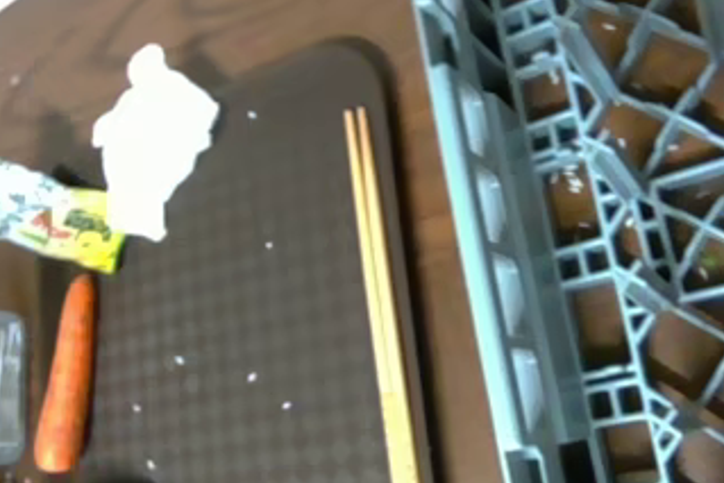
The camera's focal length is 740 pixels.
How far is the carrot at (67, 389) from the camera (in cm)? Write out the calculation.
Physical size ≈ 13.6 cm
Edge pixels: (54, 473), (86, 276)
Size in pixels = sqrt((86 - 54)^2 + (473 - 276)^2) = 200 px
Depth = focal length * physical size / size in pixels = 740 * 13.6 / 200 = 50.3 cm
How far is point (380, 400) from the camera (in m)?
0.406
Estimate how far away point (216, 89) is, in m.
0.497
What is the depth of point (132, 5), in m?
0.555
